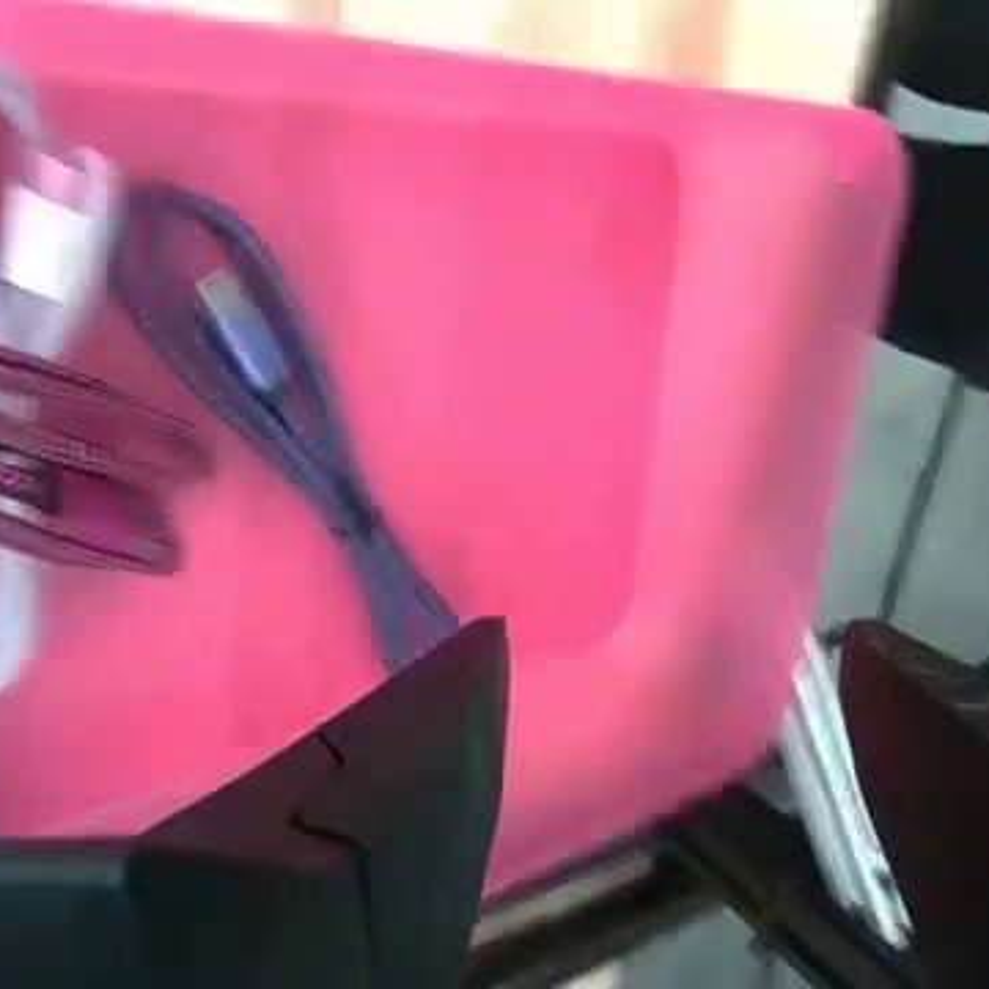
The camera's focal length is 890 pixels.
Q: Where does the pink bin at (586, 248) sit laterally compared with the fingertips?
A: 1.4 cm left
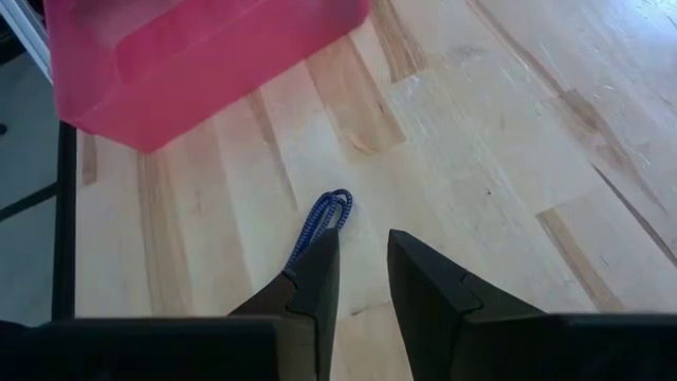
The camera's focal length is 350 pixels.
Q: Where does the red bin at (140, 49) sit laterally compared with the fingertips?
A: 21.5 cm left
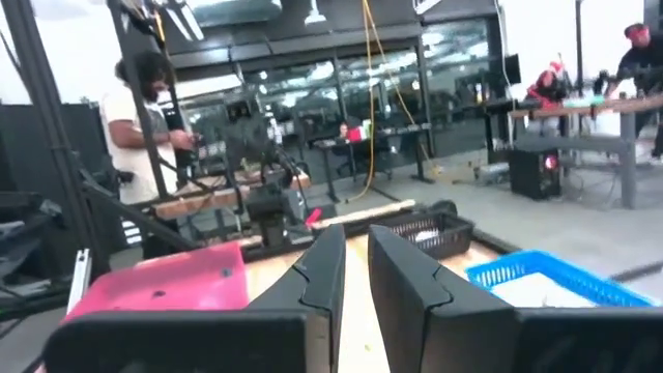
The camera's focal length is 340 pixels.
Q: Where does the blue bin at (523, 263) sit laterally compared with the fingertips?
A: 24.2 cm right
